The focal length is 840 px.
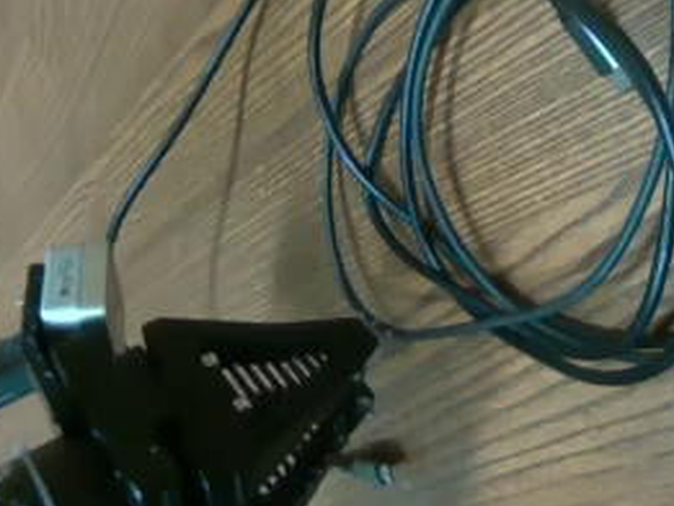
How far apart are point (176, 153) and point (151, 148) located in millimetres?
33

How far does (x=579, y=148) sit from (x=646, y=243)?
3.8cm

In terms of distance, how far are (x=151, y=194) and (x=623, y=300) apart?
0.330 m

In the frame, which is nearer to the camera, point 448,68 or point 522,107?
point 522,107

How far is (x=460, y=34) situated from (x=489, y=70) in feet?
0.060

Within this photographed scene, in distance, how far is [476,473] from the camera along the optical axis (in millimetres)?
335

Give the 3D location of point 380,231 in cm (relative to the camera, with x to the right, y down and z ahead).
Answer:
(1.9, -0.9, 34.5)

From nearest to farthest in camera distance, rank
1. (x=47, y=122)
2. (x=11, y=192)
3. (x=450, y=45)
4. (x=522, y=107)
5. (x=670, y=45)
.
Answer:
(x=670, y=45) < (x=522, y=107) < (x=450, y=45) < (x=47, y=122) < (x=11, y=192)

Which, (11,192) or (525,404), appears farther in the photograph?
(11,192)

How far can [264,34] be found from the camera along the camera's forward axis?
1.280 feet

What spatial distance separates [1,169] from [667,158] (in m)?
0.645

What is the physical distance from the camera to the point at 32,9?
61.5cm

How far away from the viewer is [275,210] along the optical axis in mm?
412

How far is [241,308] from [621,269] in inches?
9.49

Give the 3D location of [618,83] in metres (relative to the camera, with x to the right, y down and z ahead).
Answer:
(0.086, -0.051, 0.246)

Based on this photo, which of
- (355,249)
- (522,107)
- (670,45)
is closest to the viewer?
(670,45)

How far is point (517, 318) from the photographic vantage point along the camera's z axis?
0.283 meters

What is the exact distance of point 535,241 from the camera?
0.938 feet

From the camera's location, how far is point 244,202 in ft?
1.418

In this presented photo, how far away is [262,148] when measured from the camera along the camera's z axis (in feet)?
1.343

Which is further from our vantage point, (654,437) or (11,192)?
(11,192)

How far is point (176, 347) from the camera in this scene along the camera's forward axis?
28.7cm

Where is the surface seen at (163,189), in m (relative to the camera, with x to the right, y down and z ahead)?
(-0.100, -0.038, 0.501)
